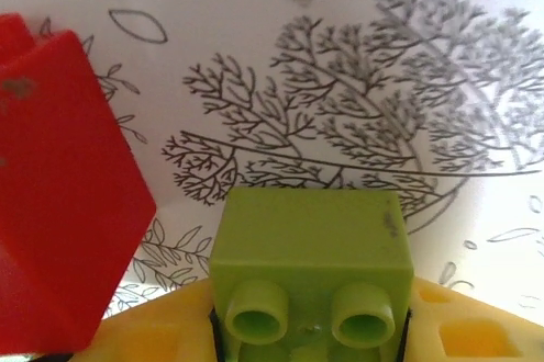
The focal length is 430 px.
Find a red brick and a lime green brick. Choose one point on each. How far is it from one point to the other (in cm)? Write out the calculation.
Red brick: at (33, 198), depth: about 5.7 cm
Lime green brick: at (313, 252), depth: about 6.9 cm
Offset in the image plane: about 3.9 cm
Depth offset = 6.9 - 5.7 = 1.2 cm
Straight-line distance = sqrt(offset in the image plane^2 + depth offset^2) = sqrt(3.9^2 + 1.2^2) = 4.1 cm
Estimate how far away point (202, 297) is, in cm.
8.0
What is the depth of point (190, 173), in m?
0.082
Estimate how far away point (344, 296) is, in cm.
6.7
